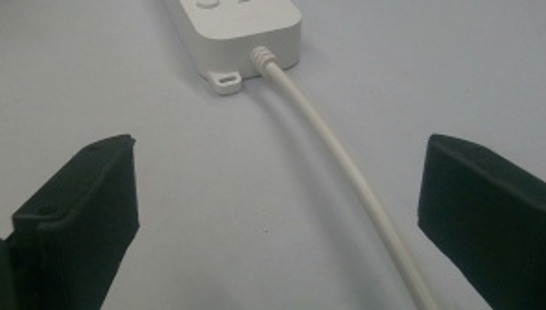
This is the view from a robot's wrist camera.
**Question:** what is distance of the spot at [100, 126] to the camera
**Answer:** 21.4 cm

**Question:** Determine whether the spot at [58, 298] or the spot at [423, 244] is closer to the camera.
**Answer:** The spot at [58, 298]

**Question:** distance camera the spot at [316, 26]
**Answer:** 29.7 cm

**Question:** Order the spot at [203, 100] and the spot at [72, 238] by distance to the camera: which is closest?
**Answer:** The spot at [72, 238]

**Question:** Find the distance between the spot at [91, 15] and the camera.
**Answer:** 29.2 cm

